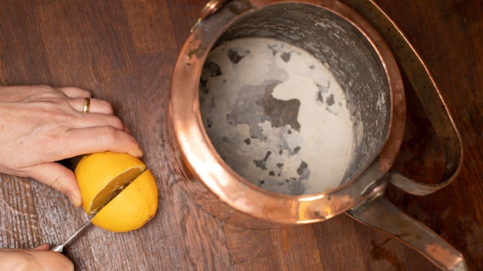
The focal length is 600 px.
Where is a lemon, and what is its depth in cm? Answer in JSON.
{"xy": [118, 189], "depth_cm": 51.4}
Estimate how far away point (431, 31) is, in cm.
60.3
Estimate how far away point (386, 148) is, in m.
0.455
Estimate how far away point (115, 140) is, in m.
0.529
